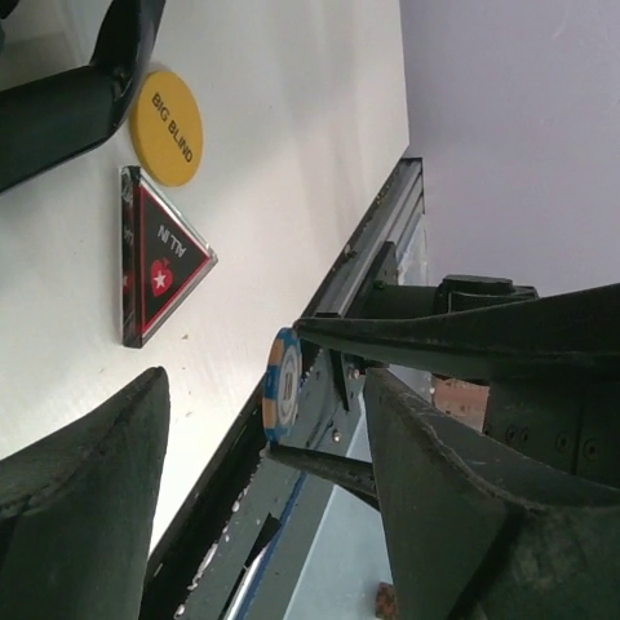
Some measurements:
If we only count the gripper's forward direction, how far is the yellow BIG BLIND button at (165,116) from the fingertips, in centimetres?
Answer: The approach depth from the fingertips to the yellow BIG BLIND button at (165,116) is about 13.0 centimetres.
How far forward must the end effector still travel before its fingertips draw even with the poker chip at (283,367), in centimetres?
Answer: The poker chip at (283,367) lies ahead of the gripper tips, along the gripper axis, by 1.9 centimetres.
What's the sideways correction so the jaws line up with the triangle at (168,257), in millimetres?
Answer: To line the gripper up with the triangle at (168,257), it needs to move 42 millimetres to the left.
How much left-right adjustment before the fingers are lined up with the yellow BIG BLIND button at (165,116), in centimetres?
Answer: Taken left-right from the claw, the yellow BIG BLIND button at (165,116) is located 4.3 centimetres to the left.
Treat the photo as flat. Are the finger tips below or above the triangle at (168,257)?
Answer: The finger tips appear below the triangle at (168,257) in the photo.
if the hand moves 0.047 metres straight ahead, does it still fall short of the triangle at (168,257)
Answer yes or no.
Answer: Yes
